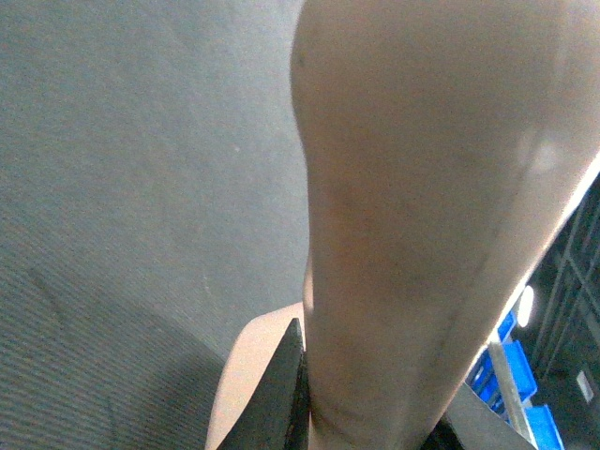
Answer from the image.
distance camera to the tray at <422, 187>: 4.4 centimeters
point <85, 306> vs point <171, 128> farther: point <171, 128>
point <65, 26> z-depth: 19.9 centimeters
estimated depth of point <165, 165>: 23.9 centimeters
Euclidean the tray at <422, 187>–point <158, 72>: 27.0 centimeters
